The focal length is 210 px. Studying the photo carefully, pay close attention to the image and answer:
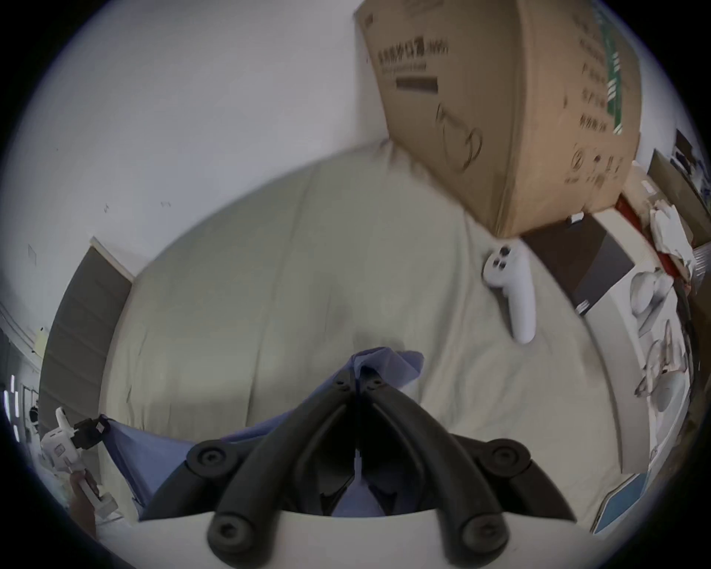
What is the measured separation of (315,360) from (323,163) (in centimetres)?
61.4

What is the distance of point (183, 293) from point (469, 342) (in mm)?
622

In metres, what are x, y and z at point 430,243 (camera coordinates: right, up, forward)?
(0.115, 0.064, 0.307)

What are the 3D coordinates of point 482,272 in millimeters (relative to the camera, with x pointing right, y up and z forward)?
(174, 16, 255)

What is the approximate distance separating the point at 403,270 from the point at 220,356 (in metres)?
0.322

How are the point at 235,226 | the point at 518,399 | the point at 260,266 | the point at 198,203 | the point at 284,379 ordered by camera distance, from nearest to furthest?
the point at 518,399
the point at 284,379
the point at 260,266
the point at 235,226
the point at 198,203

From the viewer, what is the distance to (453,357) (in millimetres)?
207

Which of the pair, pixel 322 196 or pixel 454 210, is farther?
pixel 322 196

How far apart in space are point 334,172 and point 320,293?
408 mm

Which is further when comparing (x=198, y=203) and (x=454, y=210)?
(x=198, y=203)

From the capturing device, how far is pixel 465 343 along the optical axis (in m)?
0.212

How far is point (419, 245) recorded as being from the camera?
12.18 inches

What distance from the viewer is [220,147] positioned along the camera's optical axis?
0.534m

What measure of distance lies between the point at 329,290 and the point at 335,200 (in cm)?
24.3

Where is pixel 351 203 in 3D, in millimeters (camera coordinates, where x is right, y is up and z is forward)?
(-8, 169, 419)

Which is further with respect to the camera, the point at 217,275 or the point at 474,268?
the point at 217,275

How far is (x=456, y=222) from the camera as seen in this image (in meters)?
0.318

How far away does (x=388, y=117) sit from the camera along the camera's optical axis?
55.2 cm

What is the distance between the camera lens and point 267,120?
1.698 ft

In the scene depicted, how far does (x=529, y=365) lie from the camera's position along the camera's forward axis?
0.172m

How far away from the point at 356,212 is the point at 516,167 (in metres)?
0.294

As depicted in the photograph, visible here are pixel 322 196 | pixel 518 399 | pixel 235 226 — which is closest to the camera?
pixel 518 399

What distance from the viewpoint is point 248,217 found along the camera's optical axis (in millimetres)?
534
